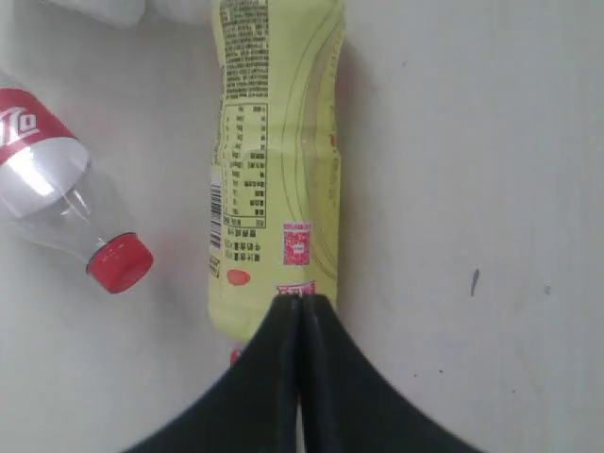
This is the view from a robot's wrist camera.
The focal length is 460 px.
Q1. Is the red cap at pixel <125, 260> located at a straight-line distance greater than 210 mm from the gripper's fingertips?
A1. no

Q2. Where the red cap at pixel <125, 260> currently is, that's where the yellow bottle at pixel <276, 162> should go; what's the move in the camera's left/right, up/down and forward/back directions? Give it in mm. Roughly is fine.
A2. left by 85 mm / down by 48 mm / forward by 56 mm

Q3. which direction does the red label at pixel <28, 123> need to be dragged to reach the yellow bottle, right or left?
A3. right

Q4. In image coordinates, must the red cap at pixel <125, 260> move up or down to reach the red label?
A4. up

